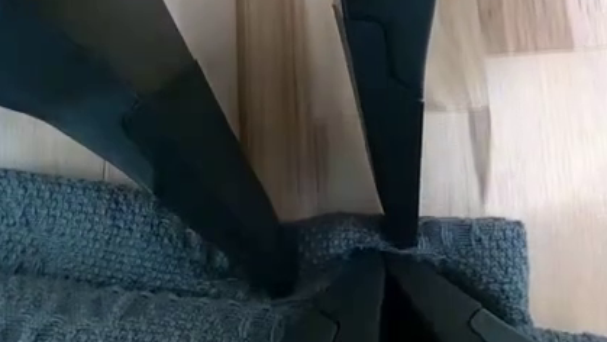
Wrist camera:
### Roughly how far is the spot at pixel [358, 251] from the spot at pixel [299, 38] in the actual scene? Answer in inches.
~2.2 inches

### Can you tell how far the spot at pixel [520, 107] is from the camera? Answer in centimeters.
~10.9 centimeters

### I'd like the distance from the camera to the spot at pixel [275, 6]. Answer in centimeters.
~12.1 centimeters

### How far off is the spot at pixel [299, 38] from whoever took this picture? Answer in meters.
~0.119 meters

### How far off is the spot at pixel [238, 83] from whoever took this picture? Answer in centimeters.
~12.0 centimeters

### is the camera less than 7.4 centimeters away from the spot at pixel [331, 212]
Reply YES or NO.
NO

